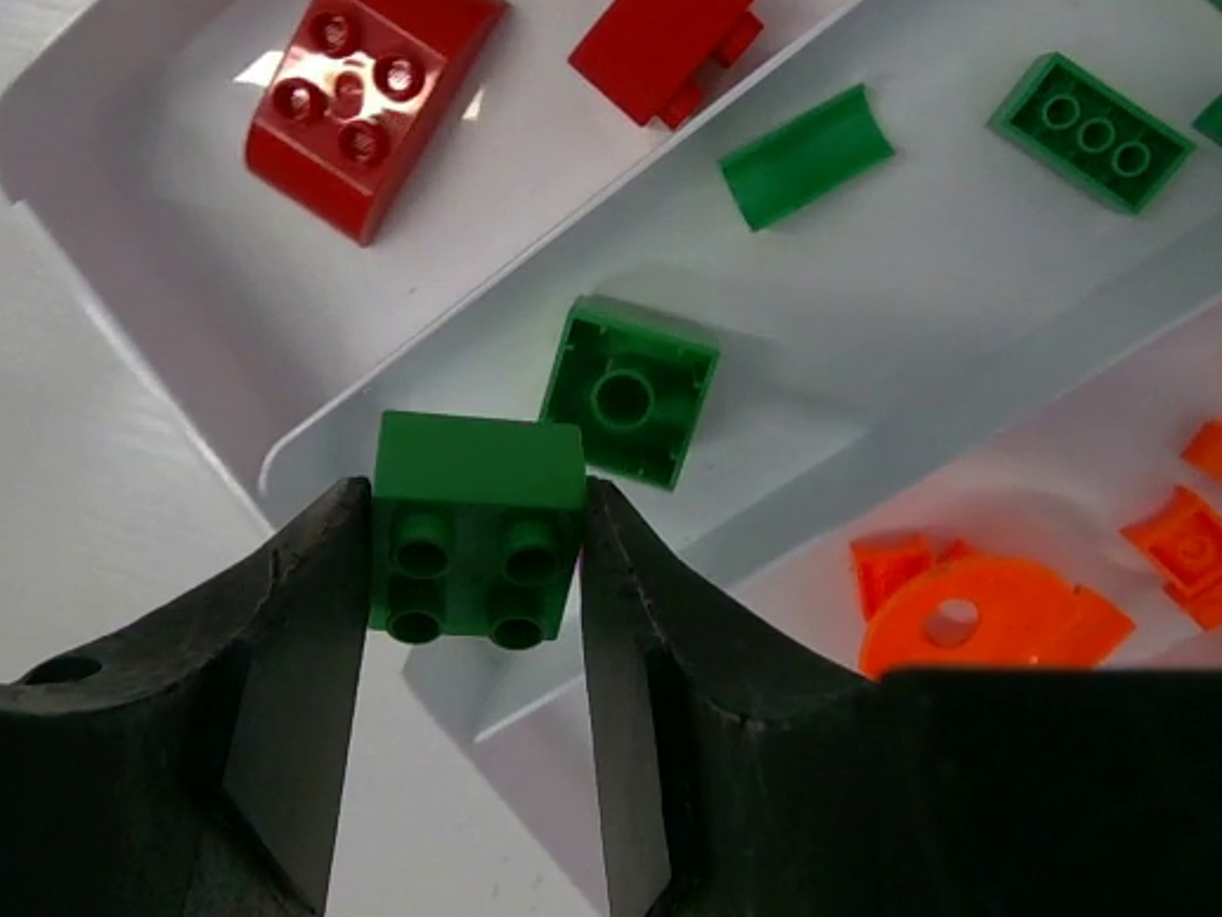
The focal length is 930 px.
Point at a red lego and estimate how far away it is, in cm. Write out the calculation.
Position in the image: (398, 24)
Edge pixels: (297, 38), (439, 122)
Span in pixels = sqrt((439 - 297)^2 + (122 - 38)^2) = 165 px
True span ≈ 3.3 cm
Distance from the camera = focal length * true span / span in pixels = 930 * 3.3 / 165 = 18.6 cm
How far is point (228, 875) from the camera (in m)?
0.07
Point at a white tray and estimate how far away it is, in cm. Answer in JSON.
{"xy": [256, 313], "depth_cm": 22.6}
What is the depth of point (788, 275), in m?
0.20
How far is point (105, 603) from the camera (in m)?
0.26
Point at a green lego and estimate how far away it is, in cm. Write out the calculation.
Position in the image: (476, 495)
Edge pixels: (467, 634), (485, 419)
Span in pixels = sqrt((485 - 467)^2 + (634 - 419)^2) = 216 px
True span ≈ 3.3 cm
Distance from the camera = focal length * true span / span in pixels = 930 * 3.3 / 216 = 14.2 cm
